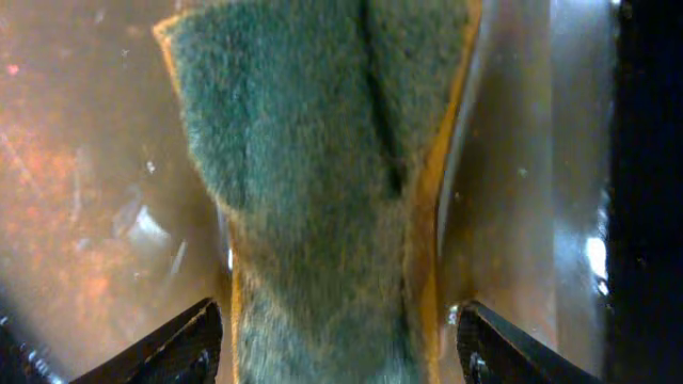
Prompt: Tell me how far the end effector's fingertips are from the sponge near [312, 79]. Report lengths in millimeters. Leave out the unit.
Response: 63

